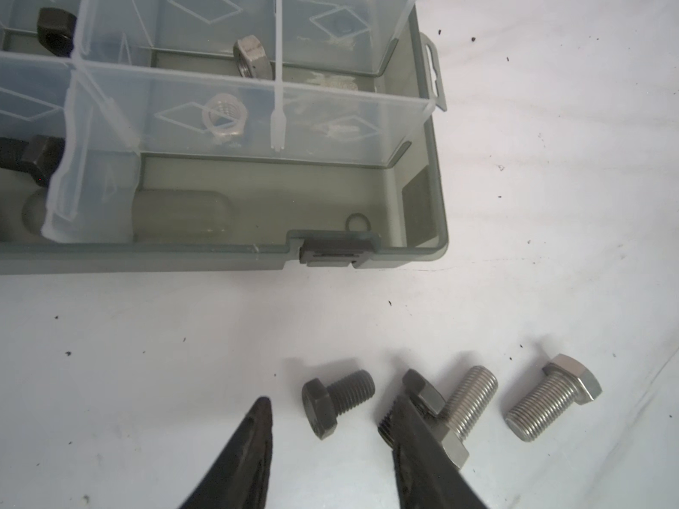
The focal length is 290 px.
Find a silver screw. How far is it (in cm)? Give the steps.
Location: (570, 386)
Edges: (515, 433), (585, 368)
Size in the image = √((585 - 515)² + (433 - 368)²) = 96 px
Physical size ≈ 5.1 cm
Depth = focal length × physical size / size in the image = 290 × 5.1 / 96 = 15.4 cm
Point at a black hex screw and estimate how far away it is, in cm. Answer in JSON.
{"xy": [327, 400], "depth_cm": 13.1}
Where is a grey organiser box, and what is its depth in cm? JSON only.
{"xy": [224, 211], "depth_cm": 16.0}
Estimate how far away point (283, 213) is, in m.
0.167
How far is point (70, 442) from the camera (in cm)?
12.6
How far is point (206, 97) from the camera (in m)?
0.123
